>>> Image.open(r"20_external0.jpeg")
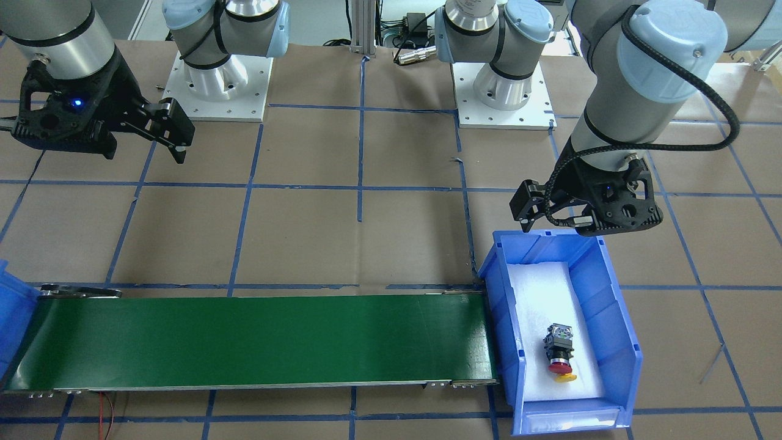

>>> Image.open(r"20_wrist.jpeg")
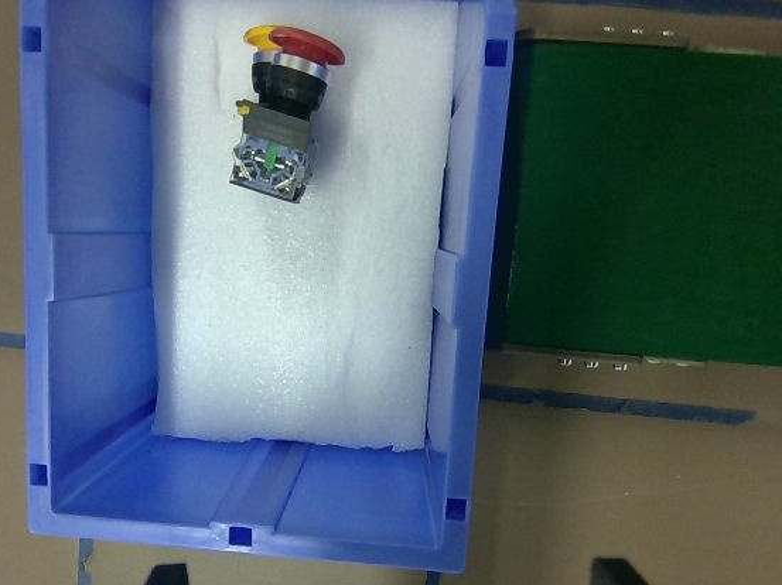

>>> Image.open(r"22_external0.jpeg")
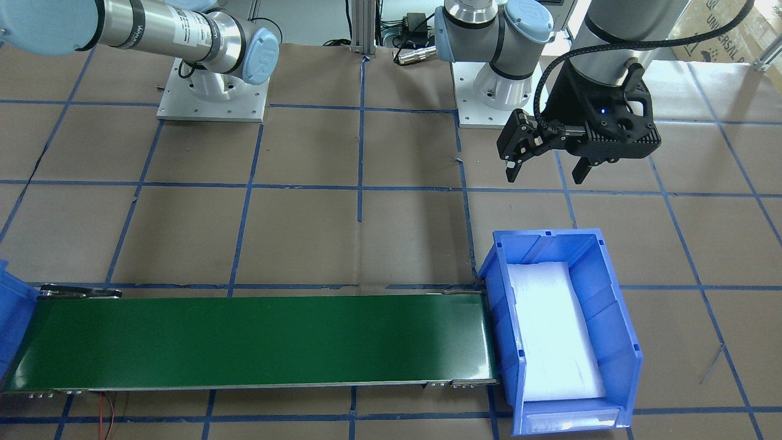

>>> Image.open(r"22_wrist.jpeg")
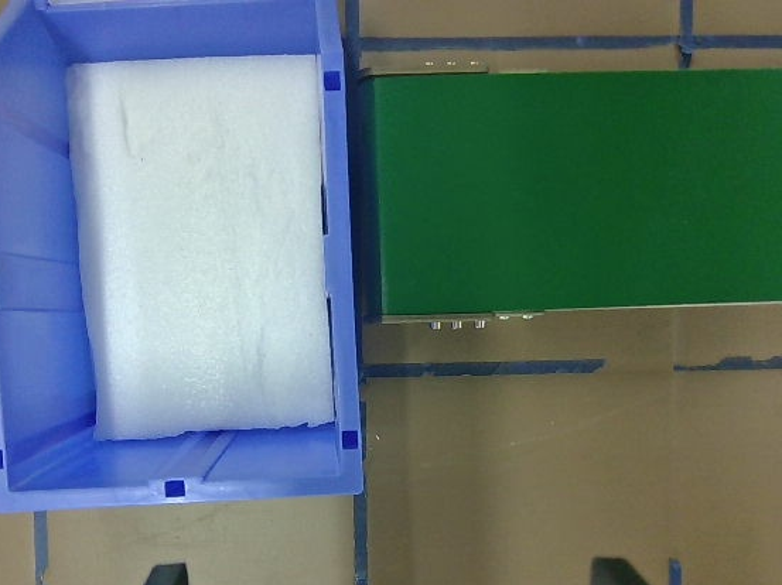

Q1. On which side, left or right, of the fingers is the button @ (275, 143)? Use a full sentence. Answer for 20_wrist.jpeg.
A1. To grasp the button @ (275, 143), the jaws have to slide left.

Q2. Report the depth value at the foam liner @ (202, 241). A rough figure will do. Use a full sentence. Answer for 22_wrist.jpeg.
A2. The foam liner @ (202, 241) appears at a camera distance of 45 cm.

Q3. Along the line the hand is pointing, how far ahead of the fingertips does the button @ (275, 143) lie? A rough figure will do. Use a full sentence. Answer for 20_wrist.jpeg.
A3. Only counting the approach direction, the button @ (275, 143) is forward of the fingertip plane by 18 cm.

